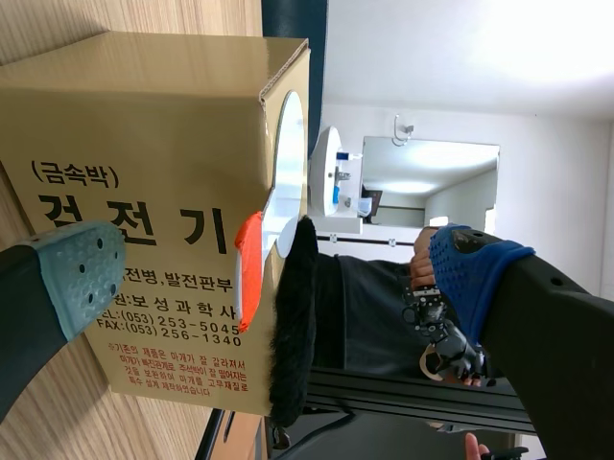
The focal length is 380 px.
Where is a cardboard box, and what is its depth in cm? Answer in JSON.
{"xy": [139, 131], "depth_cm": 11.7}
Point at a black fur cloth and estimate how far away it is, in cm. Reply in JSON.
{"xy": [295, 297], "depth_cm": 16.4}
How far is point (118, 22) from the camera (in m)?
0.197
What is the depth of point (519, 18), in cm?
155.9
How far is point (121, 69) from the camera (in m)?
0.129
